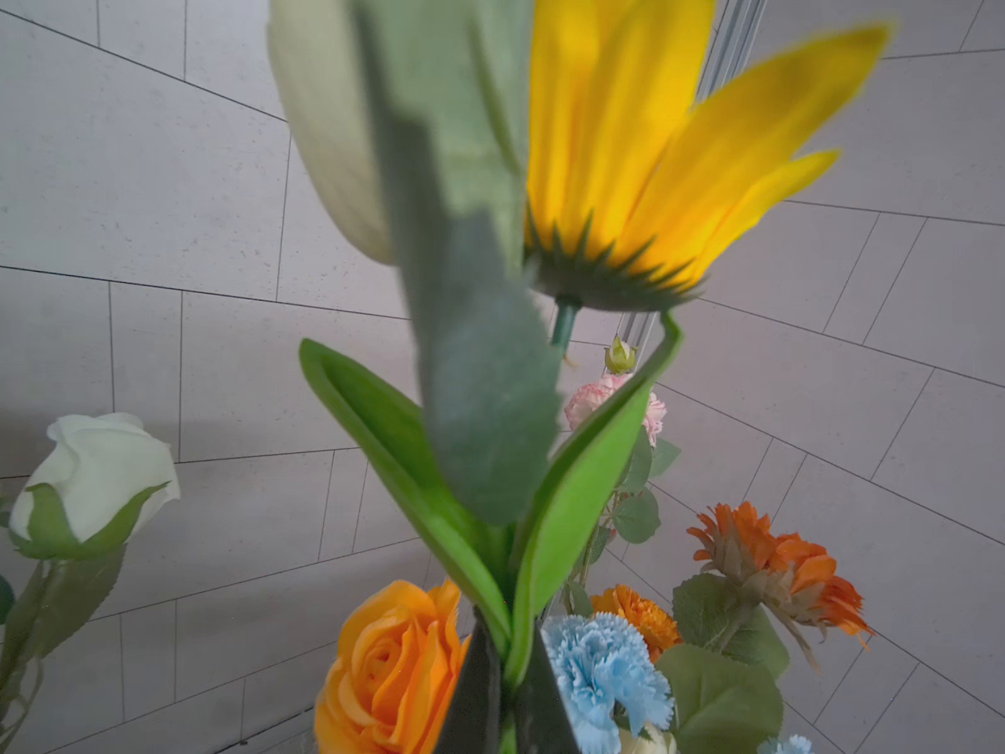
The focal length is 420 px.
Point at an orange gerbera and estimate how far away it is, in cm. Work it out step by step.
Position in the image: (778, 571)
Edges: (761, 603), (810, 542)
Span in pixels = sqrt((810 - 761)**2 + (603 - 542)**2) = 78 px
Physical span ~ 4.2 cm
Distance from the camera = focal length * physical span / span in pixels = 420 * 4.2 / 78 = 22.6 cm
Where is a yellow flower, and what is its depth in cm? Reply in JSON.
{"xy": [400, 652], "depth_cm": 17.5}
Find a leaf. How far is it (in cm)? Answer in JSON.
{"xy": [724, 692], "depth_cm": 23.0}
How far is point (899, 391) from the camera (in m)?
0.421
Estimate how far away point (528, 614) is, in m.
0.078
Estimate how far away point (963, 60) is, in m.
0.385
